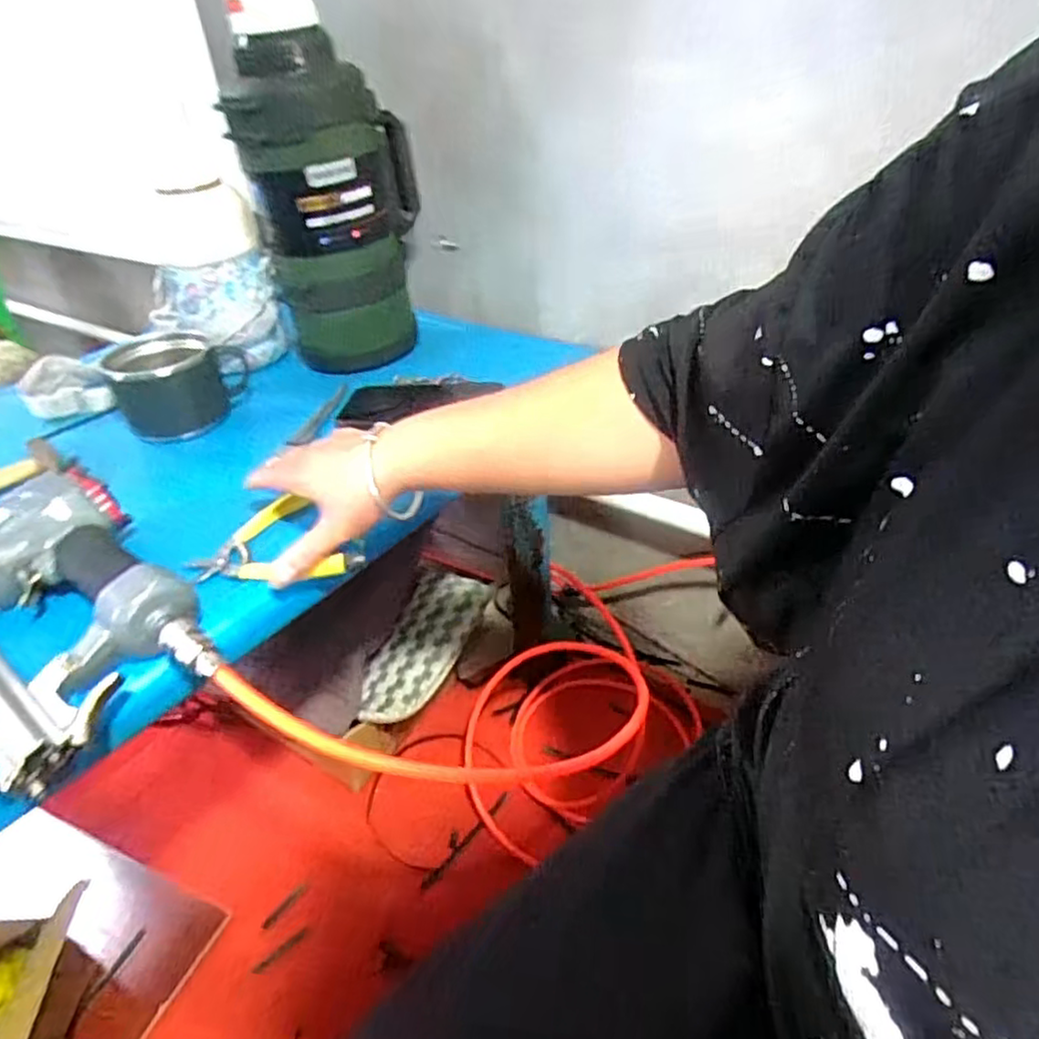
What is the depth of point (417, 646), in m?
0.901
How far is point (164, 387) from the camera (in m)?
0.697
